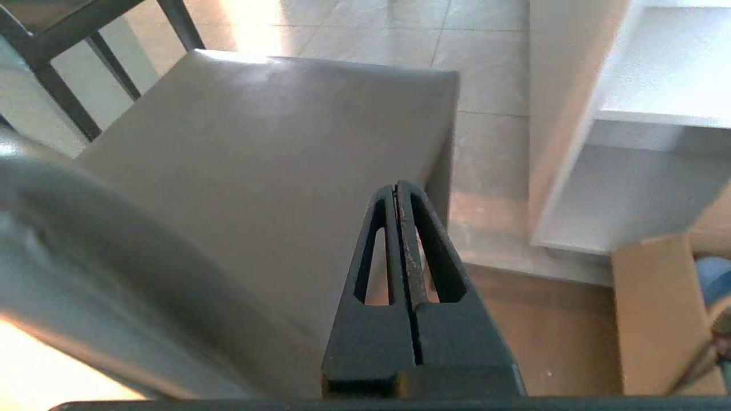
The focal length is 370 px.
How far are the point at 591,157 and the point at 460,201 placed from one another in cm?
34.4

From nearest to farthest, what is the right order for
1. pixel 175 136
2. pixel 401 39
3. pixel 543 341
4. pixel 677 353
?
pixel 175 136 < pixel 677 353 < pixel 543 341 < pixel 401 39

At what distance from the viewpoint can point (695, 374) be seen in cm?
50.8

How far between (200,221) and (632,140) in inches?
39.14

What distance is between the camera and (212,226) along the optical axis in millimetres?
322

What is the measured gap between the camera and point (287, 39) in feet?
5.894

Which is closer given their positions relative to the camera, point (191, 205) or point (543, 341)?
point (191, 205)

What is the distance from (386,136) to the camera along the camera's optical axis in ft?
1.245

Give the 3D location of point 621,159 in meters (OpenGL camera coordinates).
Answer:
(0.627, 0.118, -0.902)

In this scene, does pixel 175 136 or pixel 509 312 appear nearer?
pixel 175 136

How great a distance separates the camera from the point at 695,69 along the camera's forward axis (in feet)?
1.818

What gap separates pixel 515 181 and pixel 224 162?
2.900 feet

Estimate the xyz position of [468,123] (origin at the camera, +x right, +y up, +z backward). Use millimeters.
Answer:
(338, 285, -1239)

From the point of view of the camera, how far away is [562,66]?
2.292 ft

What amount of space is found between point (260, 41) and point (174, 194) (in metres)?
1.714

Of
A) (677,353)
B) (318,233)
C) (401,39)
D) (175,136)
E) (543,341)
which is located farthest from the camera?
(401,39)

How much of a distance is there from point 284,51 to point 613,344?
1675 millimetres

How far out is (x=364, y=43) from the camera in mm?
1688

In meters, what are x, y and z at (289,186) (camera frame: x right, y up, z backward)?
(-0.074, 0.019, -0.343)

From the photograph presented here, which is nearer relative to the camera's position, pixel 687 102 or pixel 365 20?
pixel 687 102

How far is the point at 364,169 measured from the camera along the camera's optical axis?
351mm

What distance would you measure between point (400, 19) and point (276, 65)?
60.35 inches

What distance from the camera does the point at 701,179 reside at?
831 millimetres
